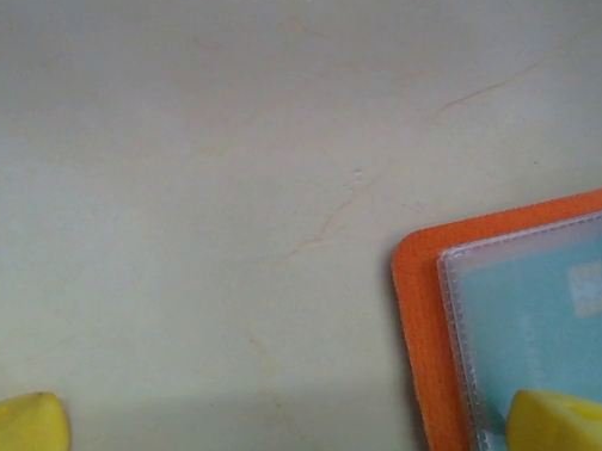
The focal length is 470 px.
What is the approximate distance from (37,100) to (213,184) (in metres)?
0.038

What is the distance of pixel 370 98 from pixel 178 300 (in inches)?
2.33

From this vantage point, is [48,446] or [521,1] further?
[521,1]

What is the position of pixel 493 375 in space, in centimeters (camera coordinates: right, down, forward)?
(4.2, 3.3, 10.3)

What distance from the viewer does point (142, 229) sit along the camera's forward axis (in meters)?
0.094

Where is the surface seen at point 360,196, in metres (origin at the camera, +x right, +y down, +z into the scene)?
(0.013, -0.006, 0.102)

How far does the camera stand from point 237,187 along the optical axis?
98 millimetres

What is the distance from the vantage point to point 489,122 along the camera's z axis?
0.108 m

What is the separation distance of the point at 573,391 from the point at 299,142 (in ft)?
0.272

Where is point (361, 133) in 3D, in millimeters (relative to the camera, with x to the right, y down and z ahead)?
(13, -20, 103)

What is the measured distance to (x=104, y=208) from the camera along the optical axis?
9.3 cm

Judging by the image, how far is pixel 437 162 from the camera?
4.15 inches

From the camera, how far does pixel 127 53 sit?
9.4cm

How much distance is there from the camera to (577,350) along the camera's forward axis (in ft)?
0.352

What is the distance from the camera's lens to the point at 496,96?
0.355 ft

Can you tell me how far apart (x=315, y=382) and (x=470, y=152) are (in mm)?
61

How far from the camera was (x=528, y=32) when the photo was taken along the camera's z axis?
11.0 cm

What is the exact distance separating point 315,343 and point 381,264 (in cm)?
2.2
